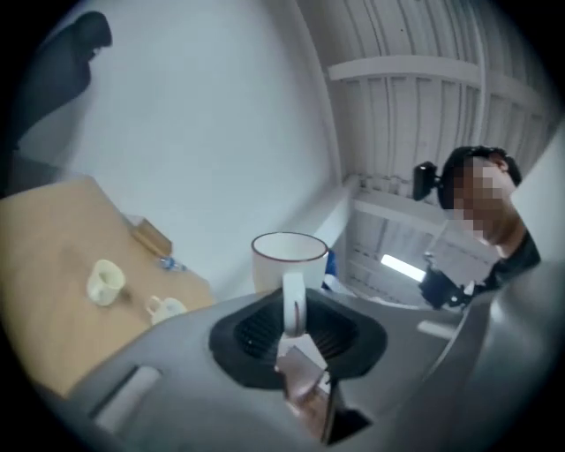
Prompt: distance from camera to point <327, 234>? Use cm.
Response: 151.5cm

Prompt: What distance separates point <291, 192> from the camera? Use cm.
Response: 123.7cm

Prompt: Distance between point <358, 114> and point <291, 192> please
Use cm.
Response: 130.9cm

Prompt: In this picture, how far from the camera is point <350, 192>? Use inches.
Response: 65.5in

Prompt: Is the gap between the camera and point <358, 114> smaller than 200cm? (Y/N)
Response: Y

